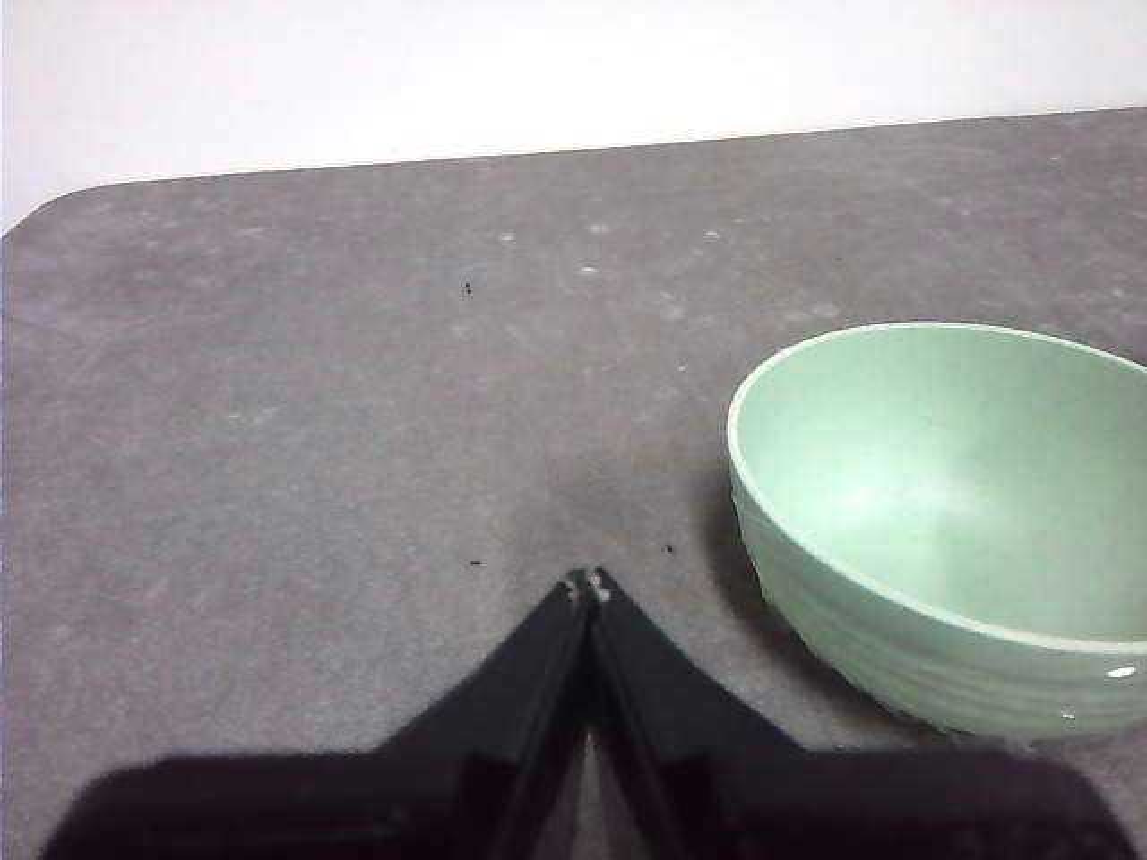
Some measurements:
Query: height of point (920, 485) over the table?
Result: About 1.9 centimetres.
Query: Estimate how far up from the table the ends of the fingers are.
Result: About 11.3 centimetres.
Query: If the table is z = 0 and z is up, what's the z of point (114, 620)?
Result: About 0.0 centimetres.
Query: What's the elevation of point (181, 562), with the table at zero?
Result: About 0.0 centimetres.
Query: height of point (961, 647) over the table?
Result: About 6.7 centimetres.
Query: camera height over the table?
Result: About 21.1 centimetres.
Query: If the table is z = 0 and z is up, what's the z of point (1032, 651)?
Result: About 7.3 centimetres.
